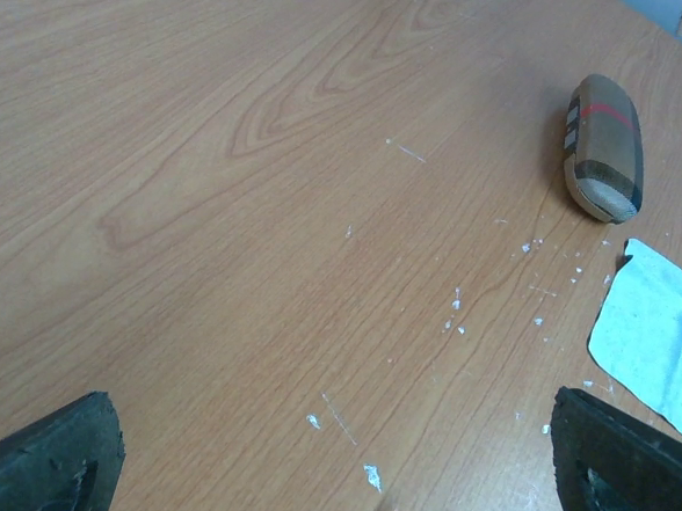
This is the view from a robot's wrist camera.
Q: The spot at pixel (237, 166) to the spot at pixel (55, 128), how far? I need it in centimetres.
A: 10.5 cm
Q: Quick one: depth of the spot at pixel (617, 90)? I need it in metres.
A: 0.405 m
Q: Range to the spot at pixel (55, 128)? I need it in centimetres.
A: 25.4 cm
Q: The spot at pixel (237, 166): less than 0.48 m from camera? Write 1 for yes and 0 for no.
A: 1
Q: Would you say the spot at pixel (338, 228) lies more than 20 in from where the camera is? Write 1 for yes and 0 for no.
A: 0
